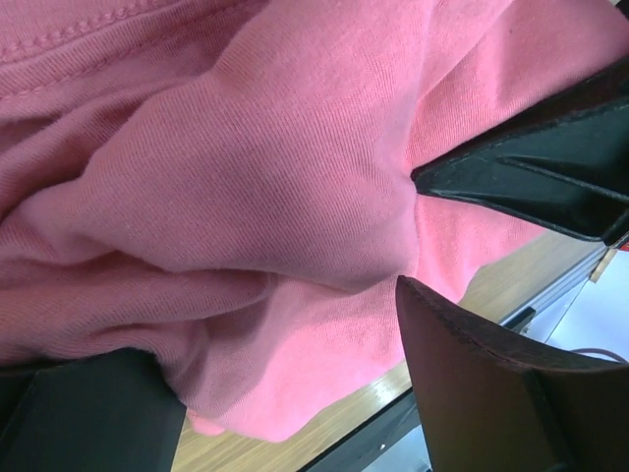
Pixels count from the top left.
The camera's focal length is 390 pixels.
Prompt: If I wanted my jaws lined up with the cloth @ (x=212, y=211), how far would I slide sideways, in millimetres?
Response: 19 left

